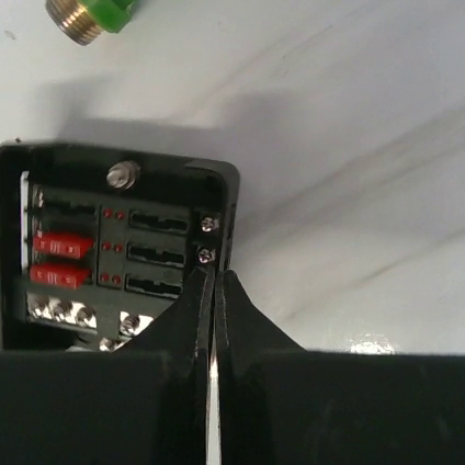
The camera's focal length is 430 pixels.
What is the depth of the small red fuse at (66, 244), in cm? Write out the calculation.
Actual size ≈ 2.2 cm
Edge pixels: (34, 239), (89, 249)
Size in pixels = √((89 - 34)² + (249 - 239)²) = 56 px
Depth = focal length × actual size / size in pixels = 430 × 2.2 / 56 = 16.9 cm
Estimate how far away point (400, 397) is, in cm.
3.2
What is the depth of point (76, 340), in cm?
17.6
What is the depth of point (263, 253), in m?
0.177
